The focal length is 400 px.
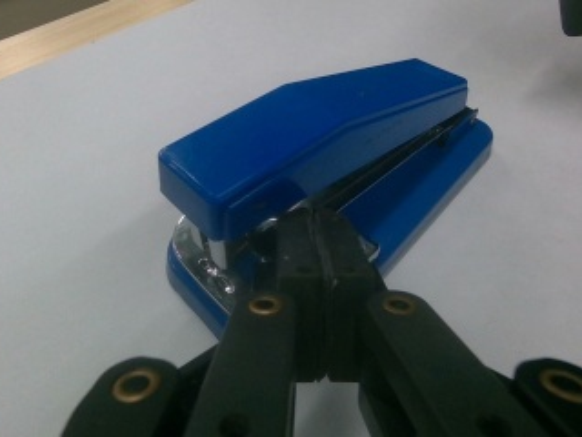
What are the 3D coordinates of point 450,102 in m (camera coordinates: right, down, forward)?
(0.052, -0.038, 0.132)

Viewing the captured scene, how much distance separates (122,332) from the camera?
11.8 centimetres

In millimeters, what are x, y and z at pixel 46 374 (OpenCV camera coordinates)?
(-70, 45, 109)

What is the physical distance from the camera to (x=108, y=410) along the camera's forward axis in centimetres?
5.1

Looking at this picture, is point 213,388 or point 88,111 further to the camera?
point 88,111

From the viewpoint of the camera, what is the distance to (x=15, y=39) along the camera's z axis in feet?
0.92

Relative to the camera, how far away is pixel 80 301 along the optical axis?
0.12 metres

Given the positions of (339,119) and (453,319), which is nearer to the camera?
(339,119)

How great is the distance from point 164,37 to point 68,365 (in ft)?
0.64

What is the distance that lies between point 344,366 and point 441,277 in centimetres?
7.0

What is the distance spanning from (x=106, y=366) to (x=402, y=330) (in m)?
0.09

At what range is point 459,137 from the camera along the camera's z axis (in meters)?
0.16

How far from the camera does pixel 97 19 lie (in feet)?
0.98

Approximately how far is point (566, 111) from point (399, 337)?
0.589ft

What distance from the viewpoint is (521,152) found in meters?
0.17

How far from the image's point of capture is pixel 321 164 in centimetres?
8.3

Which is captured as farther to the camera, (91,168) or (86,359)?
(91,168)

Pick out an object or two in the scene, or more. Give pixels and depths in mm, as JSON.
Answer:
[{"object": "stapler", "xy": [321, 155], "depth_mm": 82}]
